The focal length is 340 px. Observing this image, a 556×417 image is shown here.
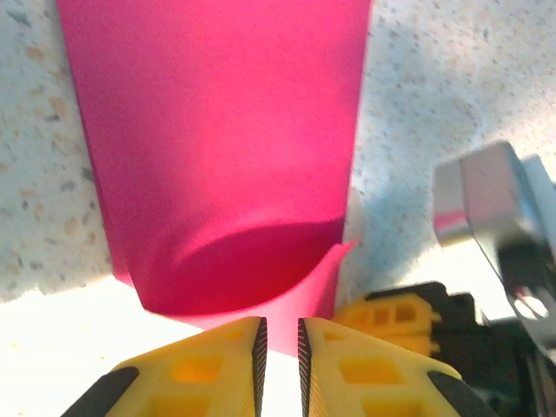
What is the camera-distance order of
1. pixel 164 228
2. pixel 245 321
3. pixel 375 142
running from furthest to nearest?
1. pixel 375 142
2. pixel 164 228
3. pixel 245 321

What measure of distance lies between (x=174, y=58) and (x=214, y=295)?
0.08m

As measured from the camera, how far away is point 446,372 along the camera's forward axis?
61 millimetres

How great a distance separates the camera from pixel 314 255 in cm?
14.6

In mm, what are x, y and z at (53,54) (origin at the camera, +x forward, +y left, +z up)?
(76, 51, 35)

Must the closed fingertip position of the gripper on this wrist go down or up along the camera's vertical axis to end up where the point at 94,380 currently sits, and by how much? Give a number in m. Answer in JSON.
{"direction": "down", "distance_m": 0.022}

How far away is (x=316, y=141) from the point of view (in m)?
0.13

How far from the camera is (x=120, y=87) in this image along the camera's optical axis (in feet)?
0.28

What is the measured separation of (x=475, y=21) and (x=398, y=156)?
7.4 cm

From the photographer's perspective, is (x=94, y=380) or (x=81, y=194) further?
(x=94, y=380)

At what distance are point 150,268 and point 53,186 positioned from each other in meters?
0.04

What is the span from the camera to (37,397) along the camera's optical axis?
3.97 inches

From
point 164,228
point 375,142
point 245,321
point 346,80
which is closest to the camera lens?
point 245,321

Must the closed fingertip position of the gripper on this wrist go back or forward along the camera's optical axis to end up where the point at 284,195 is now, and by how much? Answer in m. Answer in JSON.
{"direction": "forward", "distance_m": 0.035}

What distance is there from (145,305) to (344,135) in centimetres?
9.6

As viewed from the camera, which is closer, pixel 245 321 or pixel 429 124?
pixel 245 321

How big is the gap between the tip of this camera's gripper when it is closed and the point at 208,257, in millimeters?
39

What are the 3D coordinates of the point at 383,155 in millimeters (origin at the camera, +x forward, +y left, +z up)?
(154, -48, 24)

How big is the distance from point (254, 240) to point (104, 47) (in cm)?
7.6

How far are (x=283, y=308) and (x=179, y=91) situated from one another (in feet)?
0.32

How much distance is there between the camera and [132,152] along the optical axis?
0.301 ft

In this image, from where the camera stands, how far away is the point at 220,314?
0.417 ft

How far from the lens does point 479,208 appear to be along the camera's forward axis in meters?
0.09

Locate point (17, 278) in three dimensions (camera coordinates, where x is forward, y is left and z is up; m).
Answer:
(0.087, 0.067, -0.018)

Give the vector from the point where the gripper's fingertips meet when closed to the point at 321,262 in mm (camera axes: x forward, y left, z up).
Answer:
(57, -18, 10)

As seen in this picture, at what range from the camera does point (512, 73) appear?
0.20m

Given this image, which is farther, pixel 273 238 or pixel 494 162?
pixel 273 238
